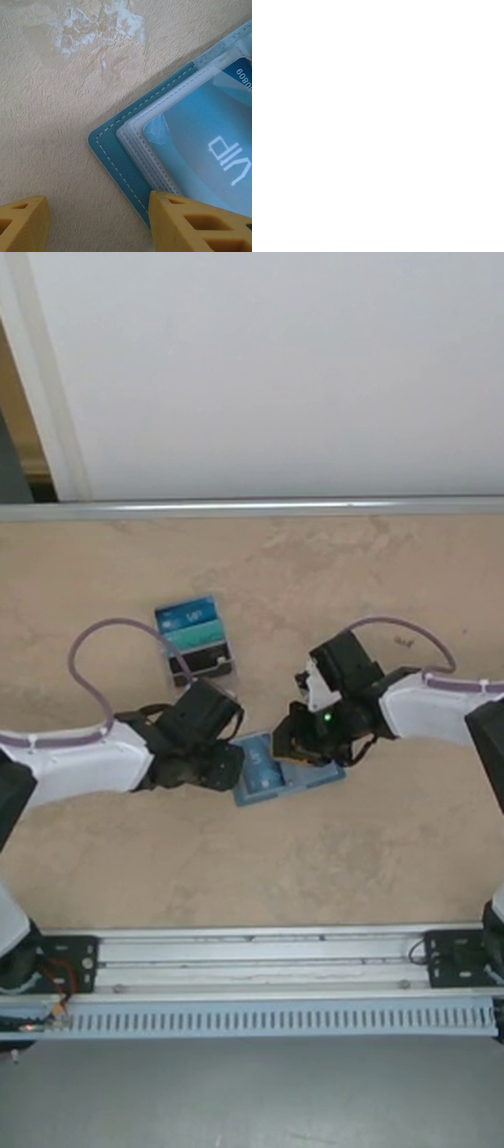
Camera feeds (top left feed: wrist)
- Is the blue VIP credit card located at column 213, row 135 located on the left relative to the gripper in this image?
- no
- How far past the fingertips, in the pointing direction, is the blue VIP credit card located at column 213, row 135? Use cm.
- 0.7 cm
